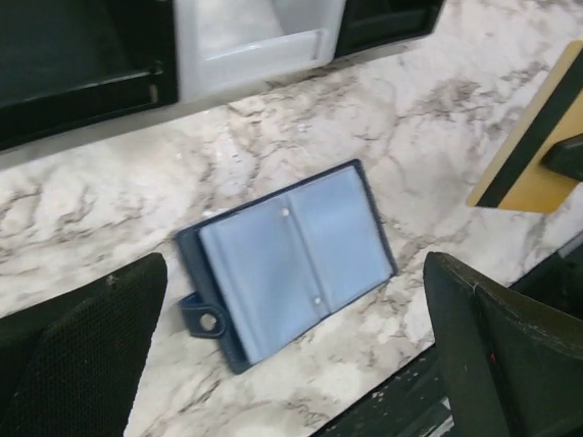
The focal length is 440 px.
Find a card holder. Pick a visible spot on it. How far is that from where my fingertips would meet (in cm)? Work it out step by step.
Where the fingertips would meet: at (294, 262), depth ≈ 14.9 cm
Card holder: at (286, 257), depth ≈ 31.5 cm
Ahead = object depth - fingertip depth = 31.5 - 14.9 = 16.6 cm
Right of the fingertips ≈ -1.4 cm
Down from the fingertips ≈ 1.8 cm
Distance = sqrt(ahead^2 + right^2 + down^2) = sqrt(16.6^2 + (-1.4)^2 + 1.8^2) = 16.8 cm
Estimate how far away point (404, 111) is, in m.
0.404
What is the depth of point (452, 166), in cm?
43.1
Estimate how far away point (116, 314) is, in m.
0.110
